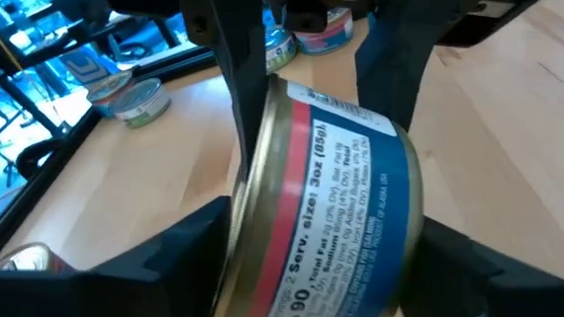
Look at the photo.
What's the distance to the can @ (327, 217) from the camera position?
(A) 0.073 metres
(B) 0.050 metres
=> (A)
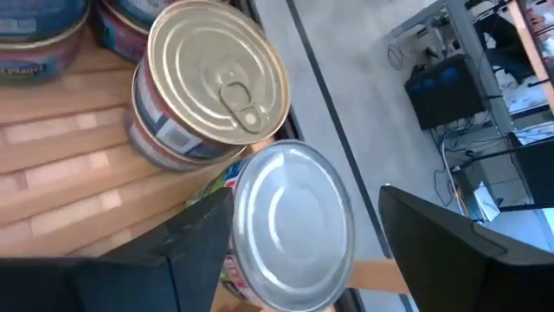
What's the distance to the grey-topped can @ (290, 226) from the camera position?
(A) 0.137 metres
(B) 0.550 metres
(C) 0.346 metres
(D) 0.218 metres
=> (A)
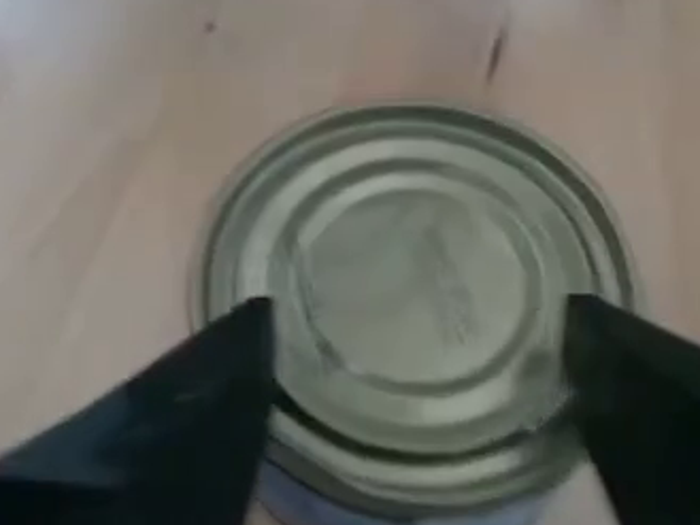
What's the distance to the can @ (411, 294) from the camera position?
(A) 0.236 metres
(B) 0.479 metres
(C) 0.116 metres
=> (C)
